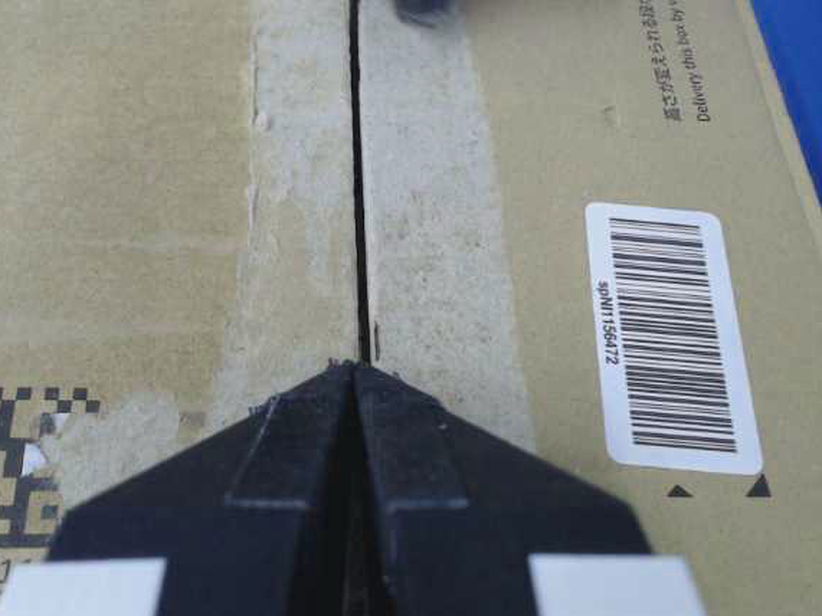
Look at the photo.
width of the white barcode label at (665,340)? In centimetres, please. Around 2.9 centimetres
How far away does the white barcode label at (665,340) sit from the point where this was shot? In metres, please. Around 0.179 metres
